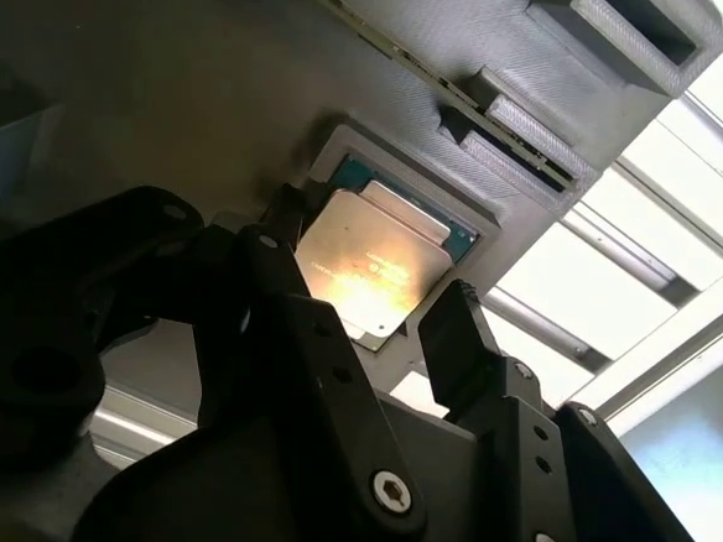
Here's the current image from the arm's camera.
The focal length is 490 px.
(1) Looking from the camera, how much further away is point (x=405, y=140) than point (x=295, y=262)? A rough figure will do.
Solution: by 3 cm
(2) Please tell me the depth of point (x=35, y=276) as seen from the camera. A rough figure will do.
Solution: Estimated at 7 cm.
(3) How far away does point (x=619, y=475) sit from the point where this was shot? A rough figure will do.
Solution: Around 9 cm.
